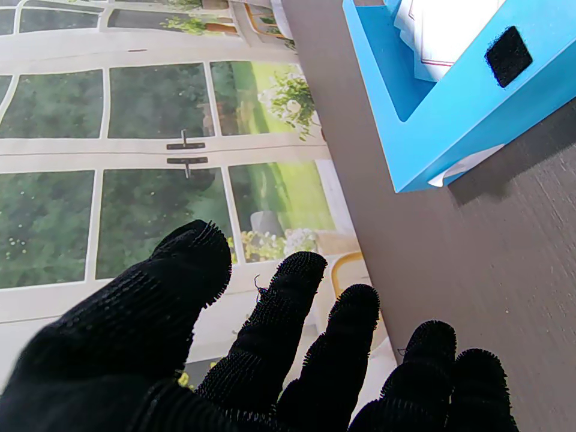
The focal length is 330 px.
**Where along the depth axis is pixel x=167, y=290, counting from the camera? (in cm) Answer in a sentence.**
From where the picture was taken, pixel x=167, y=290 is about 6.7 centimeters away.

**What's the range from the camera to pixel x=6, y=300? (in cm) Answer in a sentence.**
Relative to the camera, pixel x=6, y=300 sits at a depth of 41.1 centimeters.

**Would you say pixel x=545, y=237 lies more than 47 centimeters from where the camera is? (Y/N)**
N

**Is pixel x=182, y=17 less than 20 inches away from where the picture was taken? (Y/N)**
N

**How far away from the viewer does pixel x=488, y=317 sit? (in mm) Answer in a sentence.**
Pixel x=488, y=317 sits 294 millimeters from the camera.

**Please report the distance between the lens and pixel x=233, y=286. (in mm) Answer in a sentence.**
Measured from the camera, pixel x=233, y=286 is 482 millimeters away.

